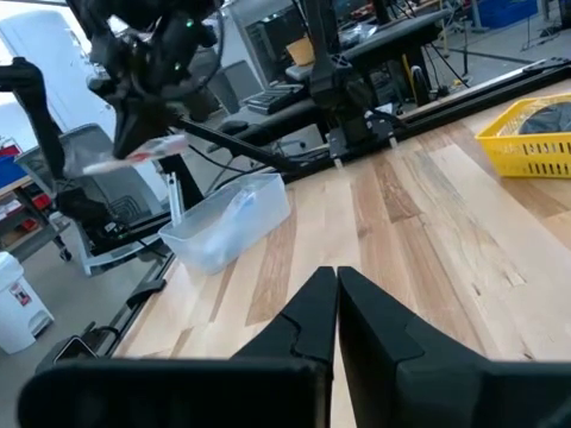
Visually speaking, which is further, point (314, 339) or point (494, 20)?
point (494, 20)

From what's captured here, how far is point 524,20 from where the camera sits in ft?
14.494

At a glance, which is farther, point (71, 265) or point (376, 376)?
point (71, 265)

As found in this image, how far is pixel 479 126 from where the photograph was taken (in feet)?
1.994

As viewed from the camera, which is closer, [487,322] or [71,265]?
[487,322]

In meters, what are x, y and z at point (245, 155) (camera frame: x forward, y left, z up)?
(0.753, 0.077, 0.114)

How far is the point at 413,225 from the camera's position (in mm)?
440

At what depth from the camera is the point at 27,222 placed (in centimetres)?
352.5

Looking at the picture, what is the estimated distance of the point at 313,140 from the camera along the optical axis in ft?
3.869

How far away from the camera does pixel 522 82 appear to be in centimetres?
66.7

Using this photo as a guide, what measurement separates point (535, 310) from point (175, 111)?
0.445 meters

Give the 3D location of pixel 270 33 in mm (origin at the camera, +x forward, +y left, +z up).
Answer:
(4156, 157, 1940)

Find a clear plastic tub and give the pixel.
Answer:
(230, 220)

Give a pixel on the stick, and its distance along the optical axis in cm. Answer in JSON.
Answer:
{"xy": [150, 150], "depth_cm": 50.7}

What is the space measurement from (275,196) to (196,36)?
0.245 metres

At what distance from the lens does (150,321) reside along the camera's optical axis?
500 mm

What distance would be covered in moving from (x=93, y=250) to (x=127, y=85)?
0.513 m

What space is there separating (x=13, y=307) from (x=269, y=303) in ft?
9.283

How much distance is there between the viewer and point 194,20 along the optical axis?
485mm
